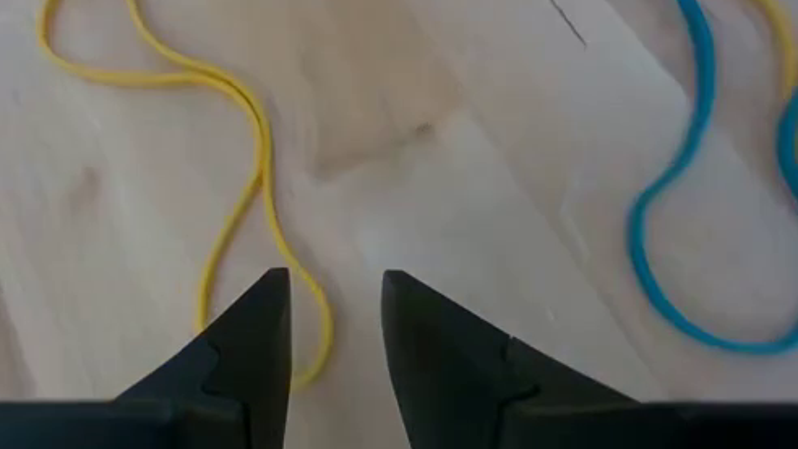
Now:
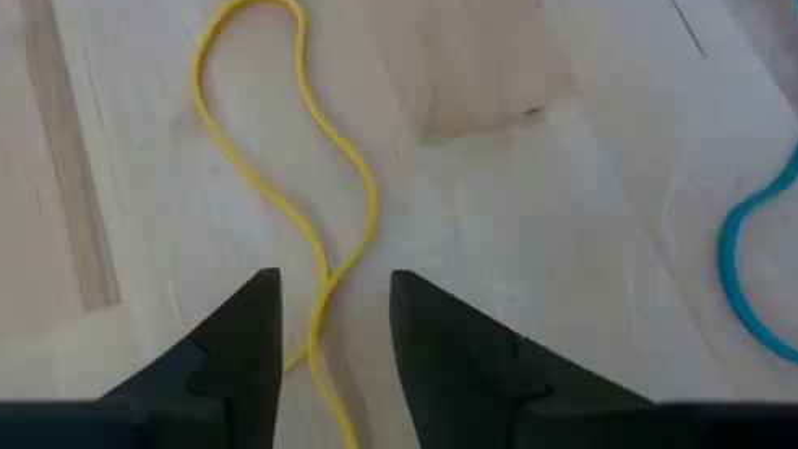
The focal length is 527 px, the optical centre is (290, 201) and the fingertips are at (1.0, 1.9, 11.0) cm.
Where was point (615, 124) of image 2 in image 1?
[507, 127]
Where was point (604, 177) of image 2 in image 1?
[503, 184]
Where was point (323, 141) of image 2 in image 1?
[222, 189]
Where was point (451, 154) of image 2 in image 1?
[347, 185]
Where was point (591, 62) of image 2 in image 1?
[474, 68]
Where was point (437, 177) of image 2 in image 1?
[335, 211]
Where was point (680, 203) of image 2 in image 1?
[583, 201]
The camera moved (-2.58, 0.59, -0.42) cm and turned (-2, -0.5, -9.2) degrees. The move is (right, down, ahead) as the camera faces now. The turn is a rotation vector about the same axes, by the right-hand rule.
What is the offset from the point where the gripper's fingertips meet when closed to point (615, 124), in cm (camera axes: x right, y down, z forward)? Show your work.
Match in image 1: (507, 127)
Lens distortion: small
Corrected for the turn = (507, 127) rotated by (2, 0.5, 9.2) degrees = (524, 144)
Parallax in x = 524 − 615 = -91 px
Pixels from centre = 524 − 290 = 234 px
Depth = (focal length × move right − pixels from centre × move ahead) / parallax = (527 × (-2.58) − 234 × (-0.42)) / (-91) = (-1359.66 − (-98.28)) / (-91) = -1261.38 / (-91) = 13.9 cm
Right of the camera = (x − centre x) × depth / focal length = (615 − 290) × 13.9 / 527 = 8.6 cm
Down from the camera = (y − centre y) × depth / focal length = (124 − 201) × 13.9 / 527 = -2.0 cm
Offset = (right, down, depth) − fingertips = (8.6, -2.0, 13.9) − (1.0, 1.9, 11.0) = (7.6, -3.9, 2.9) cm
Would the fingertips close on that exact spot? no
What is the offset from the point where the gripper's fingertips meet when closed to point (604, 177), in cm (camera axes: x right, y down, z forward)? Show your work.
Match in image 1: (503, 184)
Lens distortion: small
Corrected for the turn = (503, 184) rotated by (2, 0.5, 9.2) degrees = (510, 200)
Parallax in x = 510 − 604 = -94 px
Pixels from centre = 510 − 290 = 220 px
Depth = (focal length × move right − pixels from centre × move ahead) / parallax = (527 × (-2.58) − 220 × (-0.42)) / (-94) = (-1359.66 − (-92.4)) / (-94) = -1267.26 / (-94) = 13.5 cm
Right of the camera = (x − centre x) × depth / focal length = (604 − 290) × 13.5 / 527 = 8.0 cm
Down from the camera = (y − centre y) × depth / focal length = (177 − 201) × 13.5 / 527 = -0.6 cm
Offset = (right, down, depth) − fingertips = (8.0, -0.6, 13.5) − (1.0, 1.9, 11.0) = (7.0, -2.5, 2.5) cm
Would the fingertips close on that exact spot? no
